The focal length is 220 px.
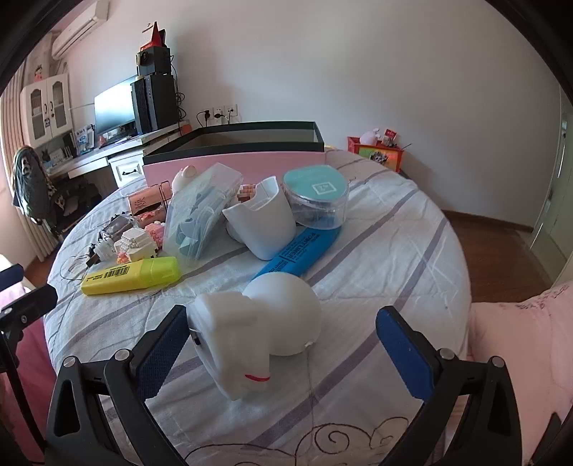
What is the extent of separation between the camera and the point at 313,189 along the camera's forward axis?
6.55 inches

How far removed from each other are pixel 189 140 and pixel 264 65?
3.598ft

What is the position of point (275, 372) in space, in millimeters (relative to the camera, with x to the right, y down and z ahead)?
(-4, 68, 105)

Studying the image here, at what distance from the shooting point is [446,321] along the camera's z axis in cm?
11.8

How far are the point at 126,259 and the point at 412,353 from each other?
21.2 centimetres

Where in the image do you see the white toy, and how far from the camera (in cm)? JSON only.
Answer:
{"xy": [258, 323], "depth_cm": 9.3}

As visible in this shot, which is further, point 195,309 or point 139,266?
point 139,266

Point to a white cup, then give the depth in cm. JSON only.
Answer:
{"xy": [261, 226], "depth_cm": 16.0}

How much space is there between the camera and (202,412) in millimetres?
84

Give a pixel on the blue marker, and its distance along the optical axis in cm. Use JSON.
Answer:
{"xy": [301, 251], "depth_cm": 16.7}

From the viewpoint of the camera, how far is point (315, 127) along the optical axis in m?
0.410

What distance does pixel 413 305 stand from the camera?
13.3 cm

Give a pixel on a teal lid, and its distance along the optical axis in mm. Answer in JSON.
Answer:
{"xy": [315, 197], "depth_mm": 159}

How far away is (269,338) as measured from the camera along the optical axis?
97mm

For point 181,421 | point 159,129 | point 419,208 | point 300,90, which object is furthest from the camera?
point 300,90

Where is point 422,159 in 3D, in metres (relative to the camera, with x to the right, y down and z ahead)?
(1.034, -0.634, 1.301)

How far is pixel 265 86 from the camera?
1136 mm

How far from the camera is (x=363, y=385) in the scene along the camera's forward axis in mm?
95

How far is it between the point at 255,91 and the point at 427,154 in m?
1.282

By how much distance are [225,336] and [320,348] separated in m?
0.059

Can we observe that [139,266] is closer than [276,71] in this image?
Yes
